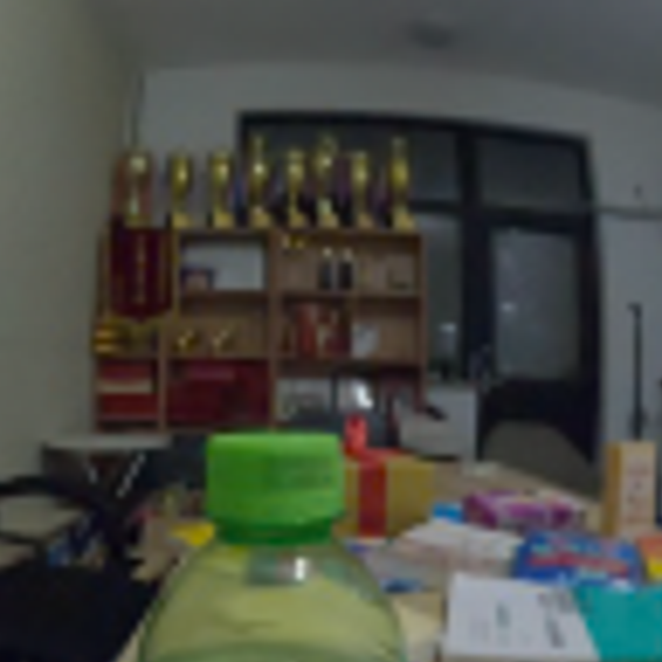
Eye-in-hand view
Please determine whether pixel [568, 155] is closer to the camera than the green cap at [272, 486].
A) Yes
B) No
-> B) No
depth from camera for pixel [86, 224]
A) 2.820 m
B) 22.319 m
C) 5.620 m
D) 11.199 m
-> A) 2.820 m
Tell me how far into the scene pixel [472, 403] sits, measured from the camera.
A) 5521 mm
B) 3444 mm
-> B) 3444 mm
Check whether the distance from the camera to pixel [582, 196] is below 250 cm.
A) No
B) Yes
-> A) No
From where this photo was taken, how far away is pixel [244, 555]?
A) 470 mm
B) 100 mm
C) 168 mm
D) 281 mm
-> B) 100 mm
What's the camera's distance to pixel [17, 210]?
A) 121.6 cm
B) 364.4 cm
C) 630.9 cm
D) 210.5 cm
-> D) 210.5 cm
